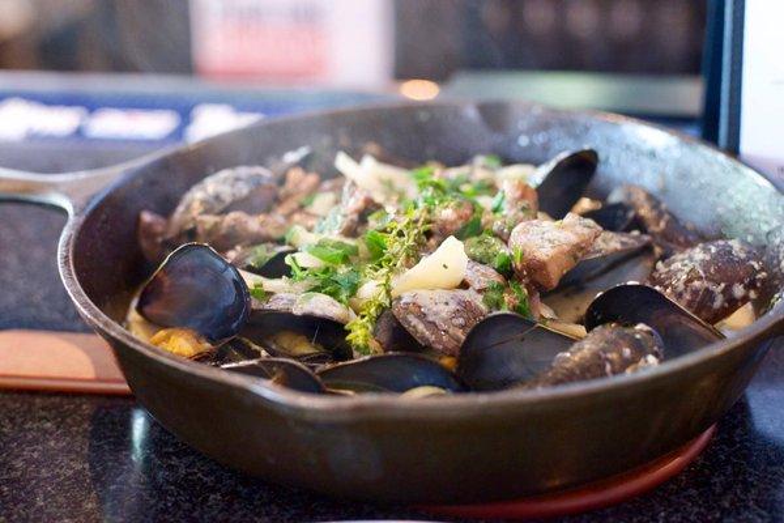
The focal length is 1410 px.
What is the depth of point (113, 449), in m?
0.522
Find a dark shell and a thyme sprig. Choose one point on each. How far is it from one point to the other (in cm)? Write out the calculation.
Dark shell: pixel (390, 374), depth ~ 46.5 cm
Thyme sprig: pixel (383, 272), depth ~ 51.9 cm
Offset across the image ~ 3.3 cm
Depth offset = 51.9 - 46.5 = 5.4 cm
Distance = sqrt(offset across the image**2 + depth offset**2) = sqrt(3.3**2 + 5.4**2) = 6.3 cm
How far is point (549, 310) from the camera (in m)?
0.545
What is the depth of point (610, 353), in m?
0.463
